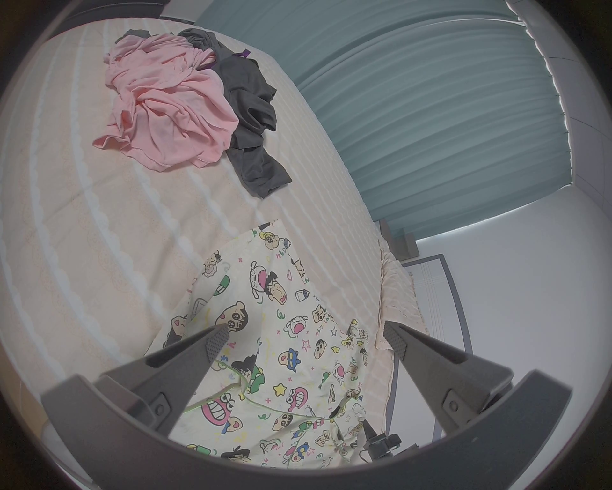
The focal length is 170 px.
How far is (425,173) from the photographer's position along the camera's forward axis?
3.640 feet

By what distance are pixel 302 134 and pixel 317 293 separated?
642 mm

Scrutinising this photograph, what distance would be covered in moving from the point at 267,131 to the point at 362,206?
2.684 feet

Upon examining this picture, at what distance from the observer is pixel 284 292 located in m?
0.30

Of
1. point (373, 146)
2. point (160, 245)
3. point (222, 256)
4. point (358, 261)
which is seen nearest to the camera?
point (160, 245)

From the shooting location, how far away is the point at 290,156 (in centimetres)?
48.0

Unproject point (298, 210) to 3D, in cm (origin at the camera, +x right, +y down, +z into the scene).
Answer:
(-1.7, -9.2, 42.7)

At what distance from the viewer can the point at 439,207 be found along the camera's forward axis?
123.4cm

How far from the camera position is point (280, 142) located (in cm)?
45.1

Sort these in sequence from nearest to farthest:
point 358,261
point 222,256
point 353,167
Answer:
point 222,256
point 358,261
point 353,167

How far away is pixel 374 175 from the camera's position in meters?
1.28

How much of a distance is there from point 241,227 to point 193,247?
9.0 cm

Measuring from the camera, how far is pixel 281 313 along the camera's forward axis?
0.919 ft

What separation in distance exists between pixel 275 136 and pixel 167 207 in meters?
0.40

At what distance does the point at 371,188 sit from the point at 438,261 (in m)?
0.85

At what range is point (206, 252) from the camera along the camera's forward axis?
211mm

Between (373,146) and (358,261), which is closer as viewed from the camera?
(358,261)

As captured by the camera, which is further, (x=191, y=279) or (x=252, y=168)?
(x=252, y=168)

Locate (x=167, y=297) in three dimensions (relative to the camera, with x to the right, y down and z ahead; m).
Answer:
(-0.163, 0.062, 0.156)

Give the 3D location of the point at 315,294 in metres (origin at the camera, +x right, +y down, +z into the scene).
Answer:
(0.023, 0.113, 0.371)

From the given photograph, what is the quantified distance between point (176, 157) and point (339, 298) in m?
0.49

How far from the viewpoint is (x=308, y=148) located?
62.4 centimetres

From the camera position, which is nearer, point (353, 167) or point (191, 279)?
point (191, 279)
